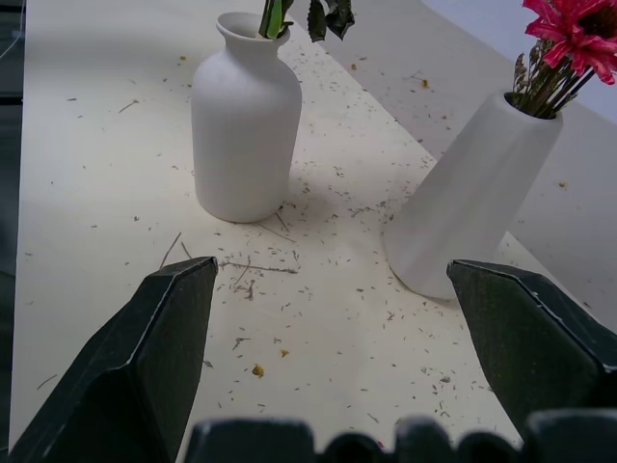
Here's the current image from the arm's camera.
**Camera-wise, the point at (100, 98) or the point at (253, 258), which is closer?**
The point at (253, 258)

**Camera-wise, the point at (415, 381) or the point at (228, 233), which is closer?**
The point at (415, 381)

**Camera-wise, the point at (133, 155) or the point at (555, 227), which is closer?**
The point at (133, 155)

